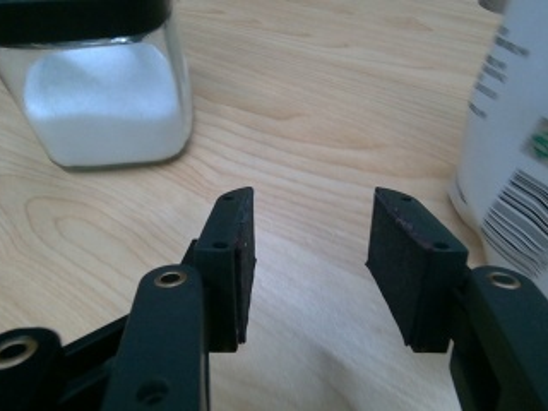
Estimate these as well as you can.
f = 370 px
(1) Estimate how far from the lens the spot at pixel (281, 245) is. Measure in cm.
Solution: ~15.7 centimetres
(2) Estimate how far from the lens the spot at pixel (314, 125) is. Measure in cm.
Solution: ~21.2 centimetres
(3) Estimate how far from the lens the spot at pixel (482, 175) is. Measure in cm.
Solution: ~13.5 centimetres
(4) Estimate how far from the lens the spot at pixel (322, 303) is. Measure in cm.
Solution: ~13.9 centimetres
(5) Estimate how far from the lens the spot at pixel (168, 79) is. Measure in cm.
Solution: ~16.9 centimetres
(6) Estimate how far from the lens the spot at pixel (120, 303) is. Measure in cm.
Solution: ~14.0 centimetres
